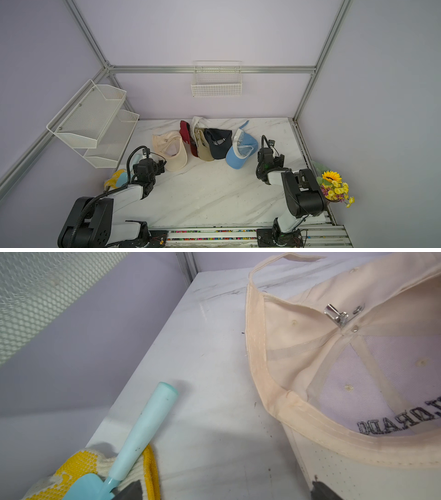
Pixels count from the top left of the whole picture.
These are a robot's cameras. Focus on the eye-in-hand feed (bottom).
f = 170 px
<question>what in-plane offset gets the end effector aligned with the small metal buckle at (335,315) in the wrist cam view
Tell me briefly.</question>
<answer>I'd say 4.0 inches to the right and 3.1 inches up.</answer>
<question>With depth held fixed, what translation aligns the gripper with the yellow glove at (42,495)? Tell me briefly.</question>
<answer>Adjust 7.5 inches to the left and 3.0 inches down.</answer>
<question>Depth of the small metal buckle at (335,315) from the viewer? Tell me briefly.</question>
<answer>Estimated at 6.2 inches.</answer>
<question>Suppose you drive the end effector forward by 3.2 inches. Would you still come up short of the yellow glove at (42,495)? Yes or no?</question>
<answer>no</answer>
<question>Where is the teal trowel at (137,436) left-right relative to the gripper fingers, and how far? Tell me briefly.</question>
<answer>Roughly 3.6 inches to the left.</answer>
